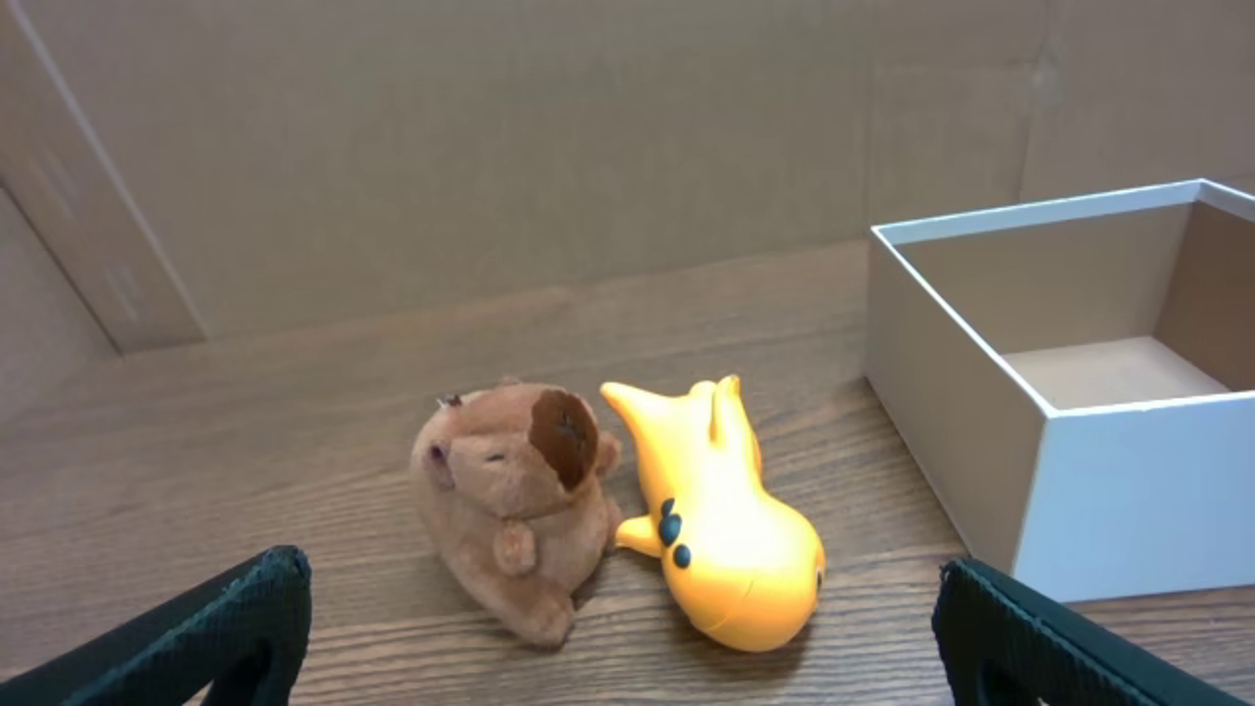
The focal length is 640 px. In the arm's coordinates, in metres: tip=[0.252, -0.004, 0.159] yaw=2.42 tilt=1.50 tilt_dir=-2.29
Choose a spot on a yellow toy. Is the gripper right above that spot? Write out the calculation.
Yellow toy: at (734, 542)
Spot straight below the gripper: below the image
Gap right in the image ≈ 0.025 m
Gap up in the image ≈ 0.105 m
Image right, in the arm's axes = (cos(yaw), sin(yaw)) = (cos(2.42), sin(2.42)) = (-0.751, 0.661)
Image up, in the arm's axes = (-sin(yaw), cos(yaw)) = (-0.661, -0.751)
Move = gap right × image right + gap up × image up = 0.025 × (-0.751, 0.661) + 0.105 × (-0.661, -0.751) = (-0.088, -0.062) m
Goal = tip + move = (0.252, -0.004) + (-0.088, -0.062) = (0.164, -0.066) m
Length of the move = √((-0.088)² + (-0.062)²) = 0.108 m
Lined up (within 0.02 m)? 0.108 ≥ 0.02, so no
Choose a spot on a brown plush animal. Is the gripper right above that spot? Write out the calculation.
Brown plush animal: at (512, 459)
Spot straight below the gripper: below the image
Gap right in the image ≈ -0.056 m
Gap up in the image ≈ 0.127 m
Image right, in the arm's axes = (cos(yaw), sin(yaw)) = (cos(2.42), sin(2.42)) = (-0.751, 0.661)
Image up, in the arm's axes = (-sin(yaw), cos(yaw)) = (-0.661, -0.751)
Move = gap right × image right + gap up × image up = -0.056 × (-0.751, 0.661) + 0.127 × (-0.661, -0.751) = (-0.042, -0.132) m
Goal = tip + move = (0.252, -0.004) + (-0.042, -0.132) = (0.210, -0.136) m
Length of the move = √((-0.042)² + (-0.132)²) = 0.139 m
Lined up (within 0.02 m)? 0.139 ≥ 0.02, so no
